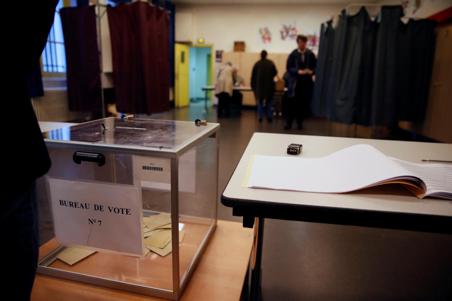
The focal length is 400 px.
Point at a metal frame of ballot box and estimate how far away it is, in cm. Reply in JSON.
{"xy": [175, 212], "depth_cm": 117.8}
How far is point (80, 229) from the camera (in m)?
1.267
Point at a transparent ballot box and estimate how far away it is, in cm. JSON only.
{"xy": [129, 203], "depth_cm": 119.4}
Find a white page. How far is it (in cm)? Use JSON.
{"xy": [326, 171], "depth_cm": 111.3}
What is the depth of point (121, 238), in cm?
123.5
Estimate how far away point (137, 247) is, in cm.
123.0
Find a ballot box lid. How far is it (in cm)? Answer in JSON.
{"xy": [130, 136], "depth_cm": 135.0}
